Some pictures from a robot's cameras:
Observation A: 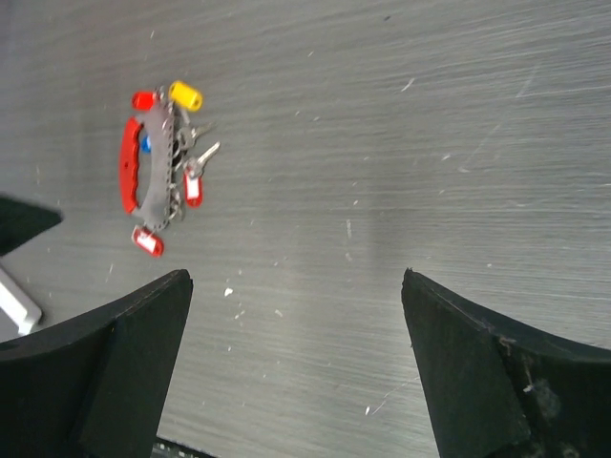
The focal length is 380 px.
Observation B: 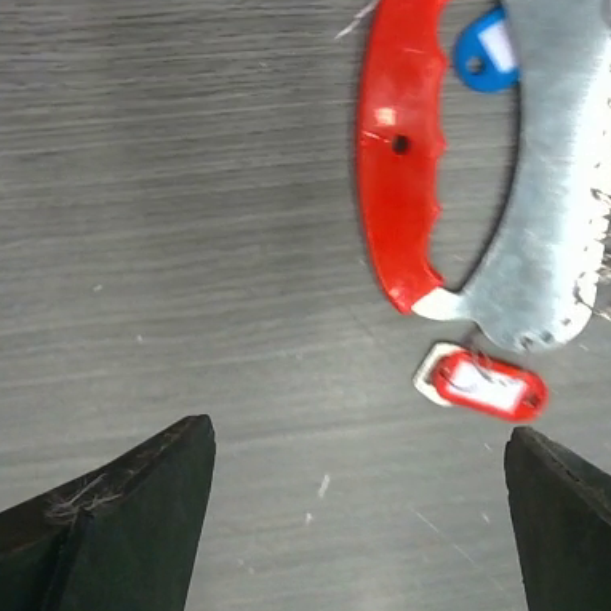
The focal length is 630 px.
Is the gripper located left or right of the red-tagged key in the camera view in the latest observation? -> left
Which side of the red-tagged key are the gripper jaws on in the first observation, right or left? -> right
